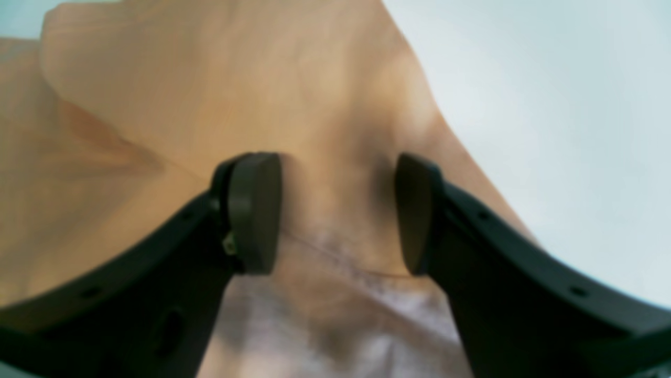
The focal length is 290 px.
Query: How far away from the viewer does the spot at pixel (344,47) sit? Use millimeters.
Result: 136 millimeters.
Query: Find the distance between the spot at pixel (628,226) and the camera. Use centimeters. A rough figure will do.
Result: 11 centimeters.
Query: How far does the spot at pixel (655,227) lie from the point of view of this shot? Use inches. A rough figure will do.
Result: 4 inches.
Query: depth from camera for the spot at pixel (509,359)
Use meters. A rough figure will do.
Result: 0.06 meters.
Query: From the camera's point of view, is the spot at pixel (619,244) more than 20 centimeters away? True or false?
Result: False.
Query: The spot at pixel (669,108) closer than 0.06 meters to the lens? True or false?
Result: False.
